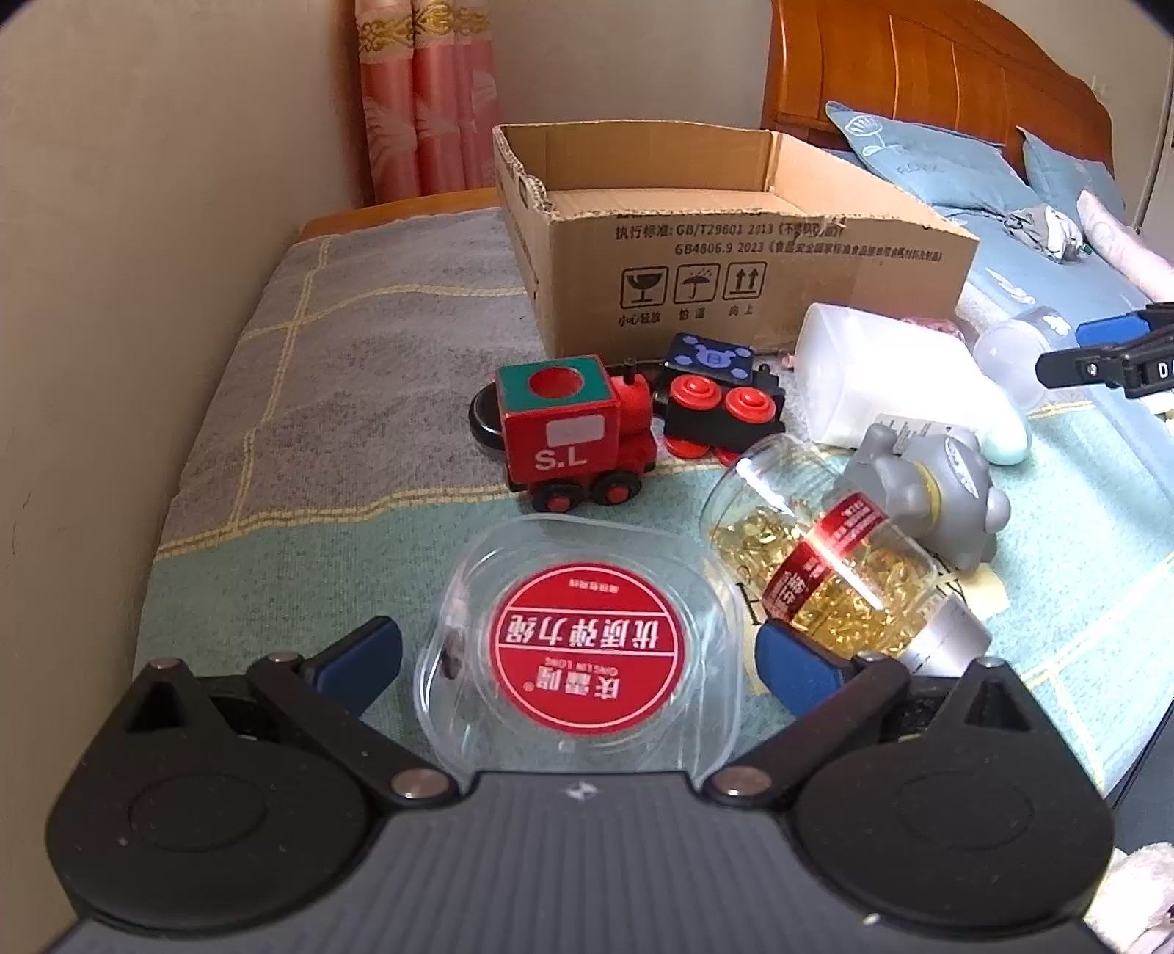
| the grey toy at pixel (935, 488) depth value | 16.0 cm. |
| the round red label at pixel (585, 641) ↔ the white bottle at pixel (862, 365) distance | 15.1 cm. |
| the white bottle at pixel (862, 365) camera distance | 19.0 cm. |
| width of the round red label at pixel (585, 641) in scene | 4.7 cm. |
